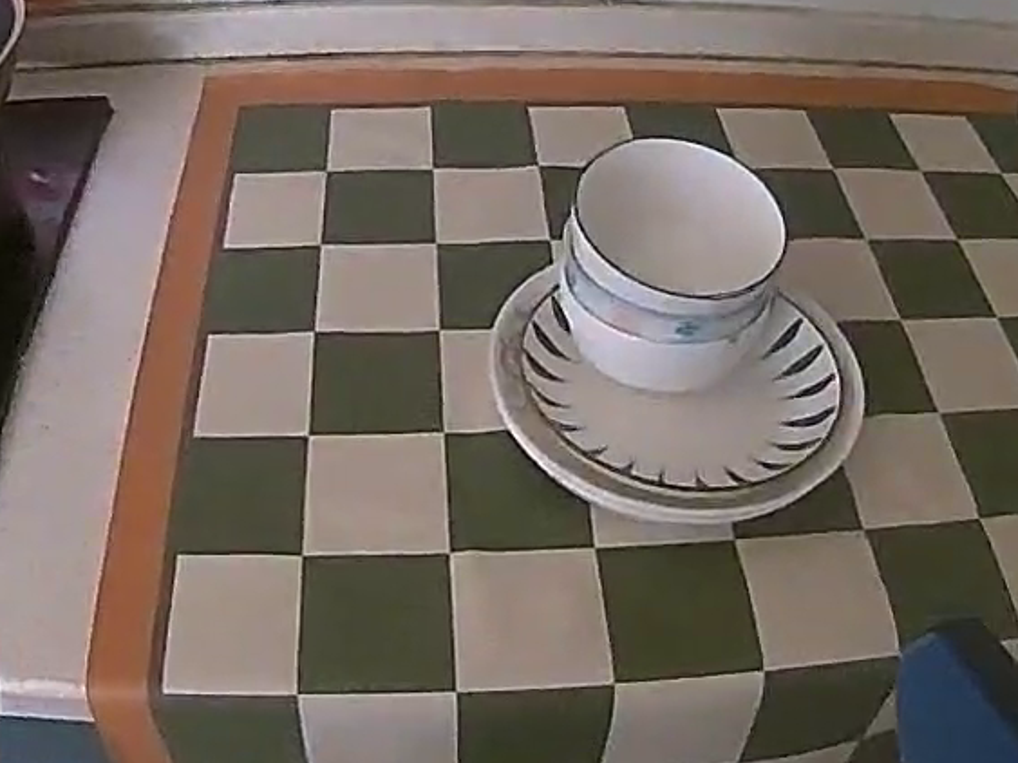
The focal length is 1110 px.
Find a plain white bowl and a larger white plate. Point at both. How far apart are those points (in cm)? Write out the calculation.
Plain white bowl: pixel (678, 228), depth ≈ 57.0 cm
Larger white plate: pixel (738, 449), depth ≈ 56.5 cm
Offset in the image plane ≈ 12.0 cm
Depth offset = 57.0 - 56.5 = 0.5 cm
Total distance = √(offset in the image plane² + depth offset²) = √(12.0² + 0.5²) = 12.0 cm
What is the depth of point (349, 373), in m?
0.64
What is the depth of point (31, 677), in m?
0.50
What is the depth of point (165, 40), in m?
0.87
